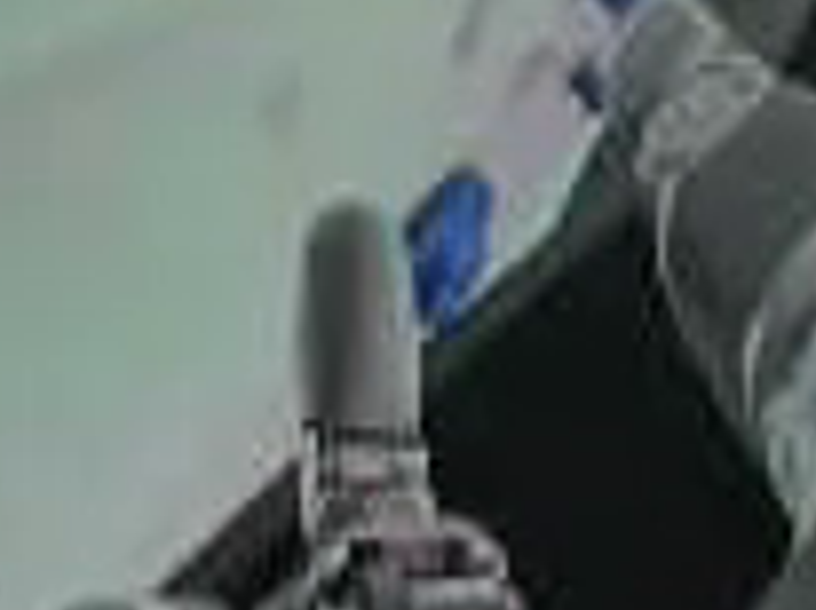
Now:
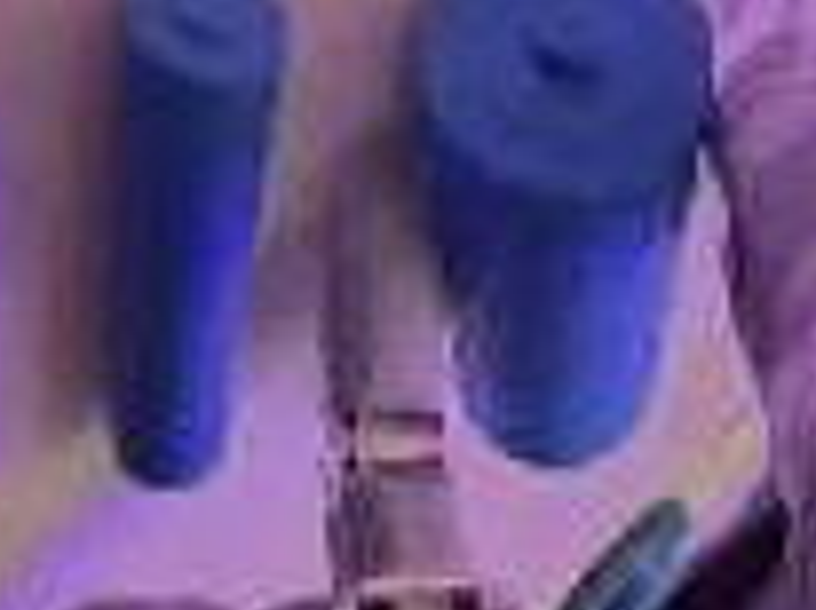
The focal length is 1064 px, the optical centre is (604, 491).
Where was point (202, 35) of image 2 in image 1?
out of view
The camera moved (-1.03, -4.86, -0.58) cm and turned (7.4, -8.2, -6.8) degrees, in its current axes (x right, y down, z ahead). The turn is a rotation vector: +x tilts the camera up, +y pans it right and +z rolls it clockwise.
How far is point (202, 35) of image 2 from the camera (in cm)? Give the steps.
Same point in image 1: out of view, so can't triangulate
Depth by eye ≈ 8.1 cm
